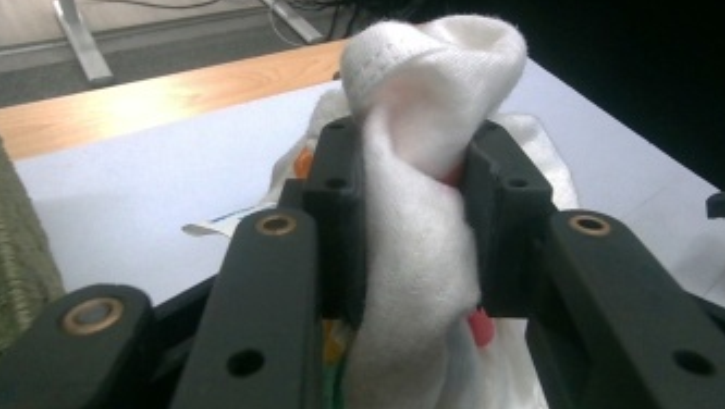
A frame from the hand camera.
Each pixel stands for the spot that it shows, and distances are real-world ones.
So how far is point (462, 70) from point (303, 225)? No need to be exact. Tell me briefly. Roughly 2 inches in a straight line.
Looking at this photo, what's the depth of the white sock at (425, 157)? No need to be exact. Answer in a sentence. The depth is 4 inches.
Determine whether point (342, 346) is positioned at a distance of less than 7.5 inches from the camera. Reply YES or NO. YES
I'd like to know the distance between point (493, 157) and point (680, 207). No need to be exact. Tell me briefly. About 19 inches, straight-line.
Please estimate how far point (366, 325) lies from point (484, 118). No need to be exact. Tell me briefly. About 2 inches apart.
